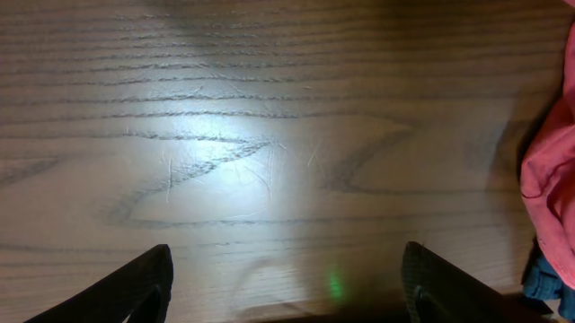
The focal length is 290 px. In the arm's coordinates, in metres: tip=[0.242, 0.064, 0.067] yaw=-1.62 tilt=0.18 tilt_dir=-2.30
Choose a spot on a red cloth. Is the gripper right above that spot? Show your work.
Red cloth: pixel (549, 170)
Spot straight below the gripper: (265, 147)
Gap right in the image ≈ 0.178 m
Gap up in the image ≈ -0.021 m
Image right, in the arm's axes = (cos(yaw), sin(yaw)) = (cos(-1.62), sin(-1.62)) = (-0.049, -0.999)
Image up, in the arm's axes = (-sin(yaw), cos(yaw)) = (0.999, -0.049)
Move = gap right × image right + gap up × image up = 0.178 × (-0.049, -0.999) + (-0.021) × (0.999, -0.049) = (-0.030, -0.177) m
Target = tip + move = (0.242, 0.064) + (-0.030, -0.177) = (0.212, -0.113) m
Distance to move = √((-0.030)² + (-0.177)²) = 0.180 m
Lined up (within 0.02 m)? 0.180 ≥ 0.02, so no
